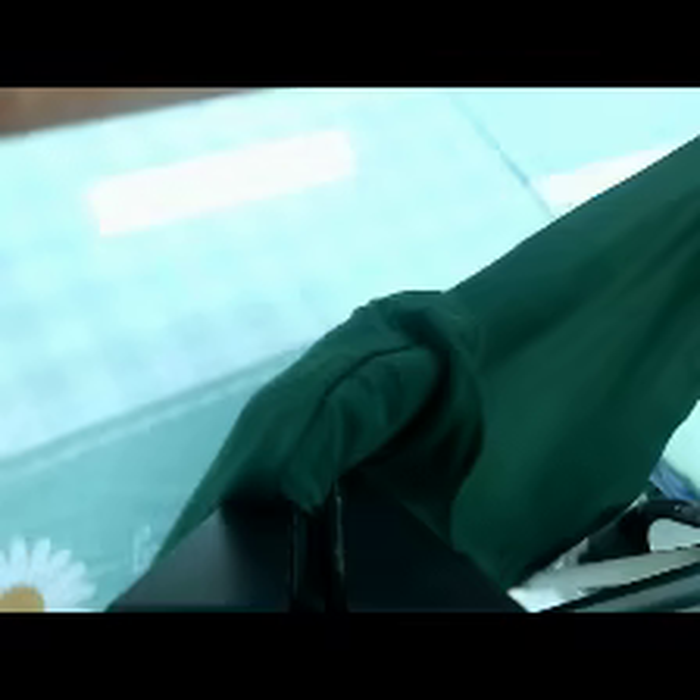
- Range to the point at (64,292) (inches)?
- 29 inches
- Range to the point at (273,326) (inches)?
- 32 inches
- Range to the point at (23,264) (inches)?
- 30 inches
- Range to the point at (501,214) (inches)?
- 39 inches
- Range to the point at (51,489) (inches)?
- 26 inches
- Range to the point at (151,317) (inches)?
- 30 inches
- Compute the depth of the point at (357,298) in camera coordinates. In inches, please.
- 33 inches
